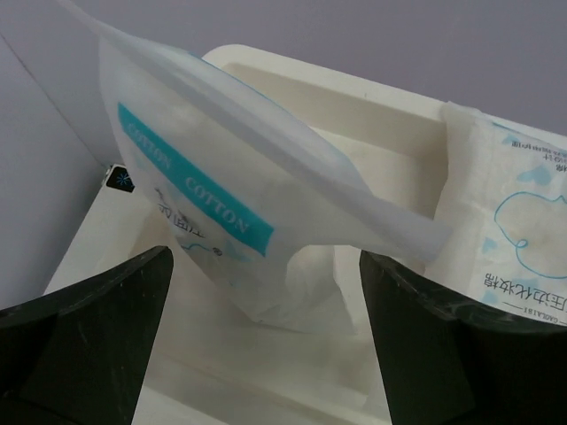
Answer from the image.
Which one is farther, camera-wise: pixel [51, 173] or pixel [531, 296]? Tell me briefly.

That's pixel [51, 173].

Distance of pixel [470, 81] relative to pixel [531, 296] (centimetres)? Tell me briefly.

16.8 cm

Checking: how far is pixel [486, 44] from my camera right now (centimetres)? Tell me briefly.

About 22.5 cm from the camera.

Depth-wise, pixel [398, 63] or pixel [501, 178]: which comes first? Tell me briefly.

Pretty sure it's pixel [501, 178].

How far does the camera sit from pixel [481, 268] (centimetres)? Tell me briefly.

15.7 cm, roughly.

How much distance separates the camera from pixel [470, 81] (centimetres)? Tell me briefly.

Estimated at 25.0 cm.

